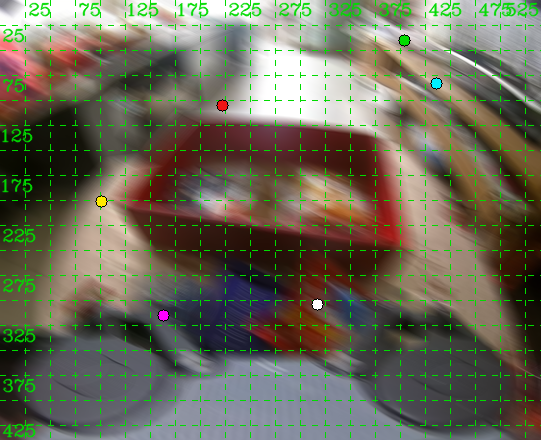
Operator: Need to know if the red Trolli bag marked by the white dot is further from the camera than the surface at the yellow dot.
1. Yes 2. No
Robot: 2. No
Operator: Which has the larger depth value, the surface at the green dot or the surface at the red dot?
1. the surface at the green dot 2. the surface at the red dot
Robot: 2. the surface at the red dot
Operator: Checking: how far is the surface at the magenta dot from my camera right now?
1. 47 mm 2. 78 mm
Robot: 2. 78 mm
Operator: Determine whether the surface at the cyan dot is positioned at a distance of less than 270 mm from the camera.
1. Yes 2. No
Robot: 2. No
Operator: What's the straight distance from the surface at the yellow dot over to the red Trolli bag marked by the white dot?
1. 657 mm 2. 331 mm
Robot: 2. 331 mm
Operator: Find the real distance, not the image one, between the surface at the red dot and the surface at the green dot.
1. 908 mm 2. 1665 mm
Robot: 1. 908 mm
